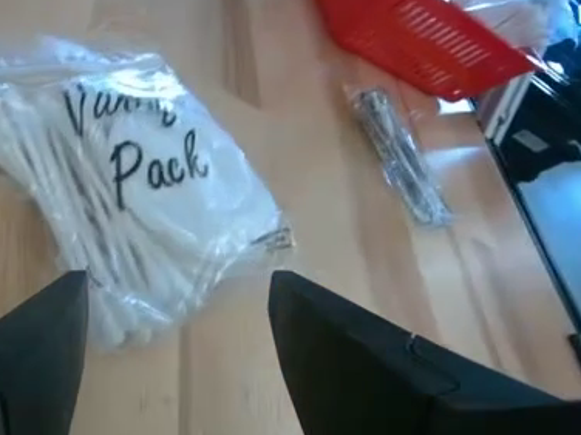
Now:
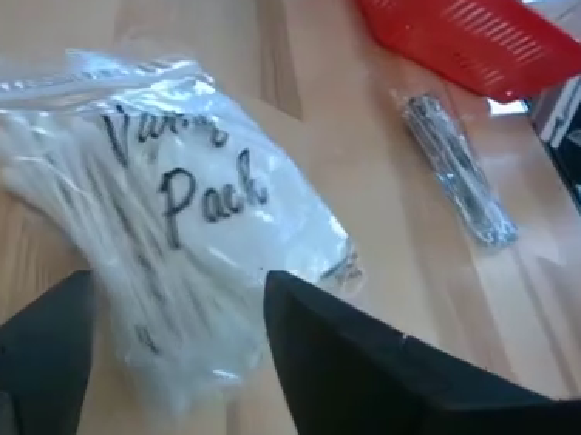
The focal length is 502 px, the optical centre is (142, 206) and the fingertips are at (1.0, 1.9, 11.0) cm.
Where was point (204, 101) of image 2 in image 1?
[161, 88]
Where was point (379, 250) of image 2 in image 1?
[319, 227]
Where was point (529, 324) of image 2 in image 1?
[458, 295]
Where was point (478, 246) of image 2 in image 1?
[416, 225]
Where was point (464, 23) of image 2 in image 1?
[411, 27]
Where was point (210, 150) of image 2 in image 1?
[160, 128]
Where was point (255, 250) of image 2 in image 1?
[193, 215]
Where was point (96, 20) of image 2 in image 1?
[72, 12]
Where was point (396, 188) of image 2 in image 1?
[343, 173]
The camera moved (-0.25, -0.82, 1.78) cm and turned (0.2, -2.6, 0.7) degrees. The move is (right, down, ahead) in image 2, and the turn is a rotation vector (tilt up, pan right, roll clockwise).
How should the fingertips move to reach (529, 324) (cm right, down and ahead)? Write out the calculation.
Match in image 1: (458, 295)
Lens distortion: small
Without the rotation = (458, 295) rotated by (-0.2, 2.6, -0.7) degrees = (492, 295)
Shift in x = 492 − 529 = -37 px
Pixels from centre = 492 − 142 = 350 px
Depth = (focal length × move right − pixels from centre × move ahead) / shift = (502 × (-0.25) − 350 × 1.78) / (-37) = (-125.5 − 623) / (-37) = -748.5 / (-37) = 20.2 cm
Right of the camera ≈ 15.8 cm
Down from the camera ≈ 4.8 cm
From the fingertips = (right, down, depth) − fingertips = (15.8, 4.8, 20.2) − (1.0, 1.9, 11.0) = (14.8, 2.9, 9.2) cm
Between the fingers? no
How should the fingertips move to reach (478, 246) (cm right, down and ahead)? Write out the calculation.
Match in image 1: (416, 225)
Lens distortion: small
Without the rotation = (416, 225) rotated by (-0.2, 2.6, -0.7) degrees = (447, 224)
Shift in x = 447 − 478 = -31 px
Pixels from centre = 447 − 142 = 305 px
Depth = (focal length × move right − pixels from centre × move ahead) / shift = (502 × (-0.25) − 305 × 1.78) / (-31) = (-125.5 − 542.9) / (-31) = -668.4 / (-31) = 21.6 cm
Right of the camera = (x − centre x) × depth / focal length = (478 − 142) × 21.6 / 502 = 14.5 cm
Down from the camera = (y − centre y) × depth / focal length = (246 − 206) × 21.6 / 502 = 1.7 cm
From the fingertips = (right, down, depth) − fingertips = (14.5, 1.7, 21.6) − (1.0, 1.9, 11.0) = (13.5, -0.2, 10.6) cm
Between the fingers? no
